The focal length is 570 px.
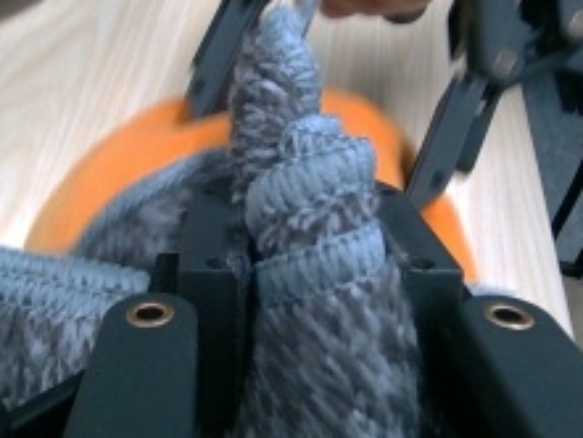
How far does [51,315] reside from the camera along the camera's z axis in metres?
0.077

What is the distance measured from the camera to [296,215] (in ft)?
0.260

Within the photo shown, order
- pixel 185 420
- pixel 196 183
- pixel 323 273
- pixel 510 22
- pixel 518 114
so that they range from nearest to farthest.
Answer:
pixel 185 420 < pixel 323 273 < pixel 196 183 < pixel 510 22 < pixel 518 114

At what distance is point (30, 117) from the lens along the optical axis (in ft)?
0.812

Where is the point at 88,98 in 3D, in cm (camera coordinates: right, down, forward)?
(-9.6, -5.7, 26.0)

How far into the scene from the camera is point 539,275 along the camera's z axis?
0.244 metres

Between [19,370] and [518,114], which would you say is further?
[518,114]

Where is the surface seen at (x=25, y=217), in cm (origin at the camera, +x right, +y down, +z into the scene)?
(-10.5, 0.0, 21.7)

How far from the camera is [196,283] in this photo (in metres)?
0.076

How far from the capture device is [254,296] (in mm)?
80

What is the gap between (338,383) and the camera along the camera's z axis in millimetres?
71

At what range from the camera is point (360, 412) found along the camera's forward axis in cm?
7.0

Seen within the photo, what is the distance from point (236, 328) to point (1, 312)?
33 mm

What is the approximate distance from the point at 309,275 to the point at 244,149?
0.027 meters

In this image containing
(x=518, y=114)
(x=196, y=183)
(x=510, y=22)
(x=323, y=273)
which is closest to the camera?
(x=323, y=273)

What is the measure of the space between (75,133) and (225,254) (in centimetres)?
19.3

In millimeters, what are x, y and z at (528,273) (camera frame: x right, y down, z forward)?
(96, 22, 245)

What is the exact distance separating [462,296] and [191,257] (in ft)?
0.122

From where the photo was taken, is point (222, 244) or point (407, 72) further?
point (407, 72)

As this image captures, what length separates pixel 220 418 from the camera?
0.258 feet

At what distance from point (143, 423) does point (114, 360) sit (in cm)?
1.0
